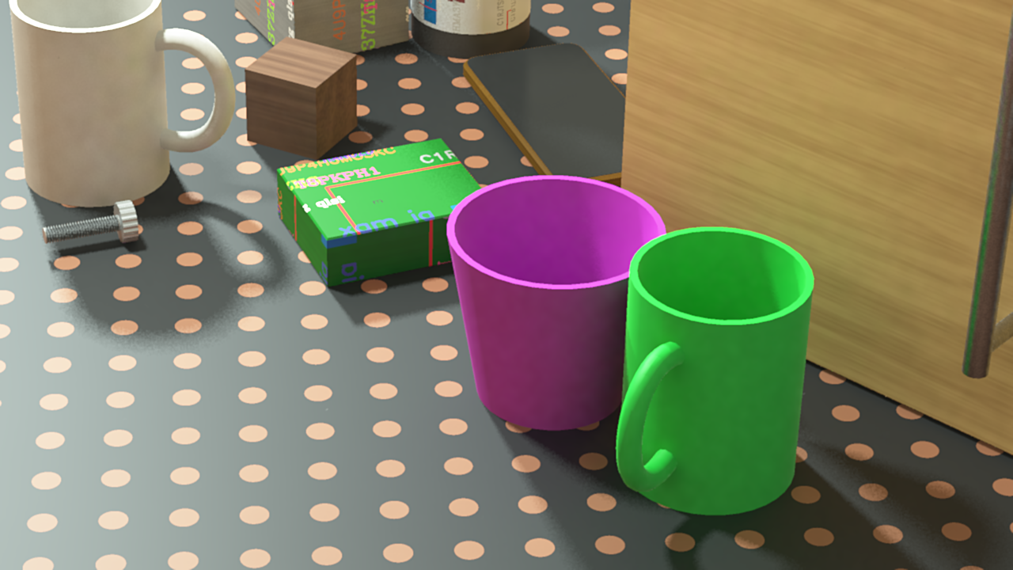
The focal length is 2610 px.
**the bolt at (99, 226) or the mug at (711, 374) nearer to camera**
the mug

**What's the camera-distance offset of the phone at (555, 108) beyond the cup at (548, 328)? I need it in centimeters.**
I'd say 26.3 cm.

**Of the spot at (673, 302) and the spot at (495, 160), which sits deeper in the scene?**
It's the spot at (495, 160).

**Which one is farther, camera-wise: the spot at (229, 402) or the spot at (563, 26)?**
The more distant is the spot at (563, 26).

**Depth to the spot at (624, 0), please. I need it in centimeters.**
About 145.4 cm from the camera.

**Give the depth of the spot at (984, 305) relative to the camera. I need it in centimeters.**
Maybe 102.5 cm.

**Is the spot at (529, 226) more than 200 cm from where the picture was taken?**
no

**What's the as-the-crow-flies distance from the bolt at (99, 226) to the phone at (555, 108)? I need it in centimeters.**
Just about 25.0 cm.

